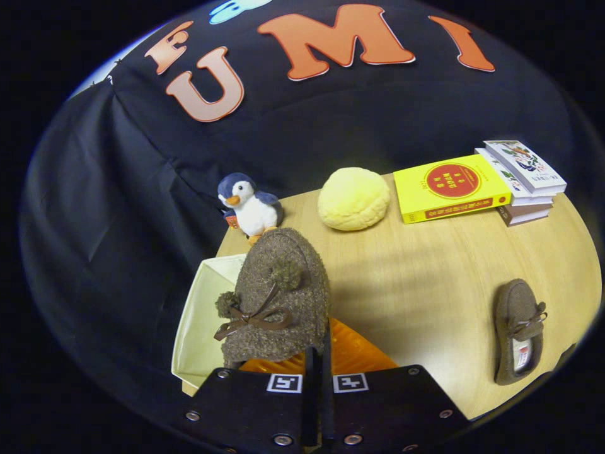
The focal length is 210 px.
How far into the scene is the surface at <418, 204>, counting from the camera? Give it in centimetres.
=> Around 40.1 centimetres.
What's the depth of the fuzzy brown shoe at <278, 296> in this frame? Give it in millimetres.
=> Around 130 millimetres.
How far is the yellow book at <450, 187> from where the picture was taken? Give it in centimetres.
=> Around 38.1 centimetres.
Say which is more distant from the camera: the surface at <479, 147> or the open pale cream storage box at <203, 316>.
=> The surface at <479, 147>.
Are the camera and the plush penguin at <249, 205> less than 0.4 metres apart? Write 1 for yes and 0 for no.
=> 0
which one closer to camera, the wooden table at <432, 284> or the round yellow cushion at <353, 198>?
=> The wooden table.
